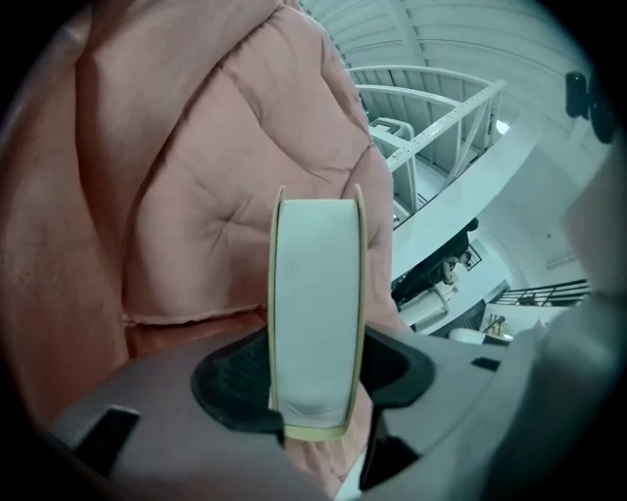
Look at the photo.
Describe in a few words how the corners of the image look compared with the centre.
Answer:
Dark, with heavy black vignetting
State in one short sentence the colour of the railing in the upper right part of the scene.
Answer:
The railing is white.
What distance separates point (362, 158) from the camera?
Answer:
approximately 36.4 cm
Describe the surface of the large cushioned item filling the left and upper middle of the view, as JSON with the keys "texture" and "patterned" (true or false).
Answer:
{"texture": "soft, tufted and creased fabric", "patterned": false}
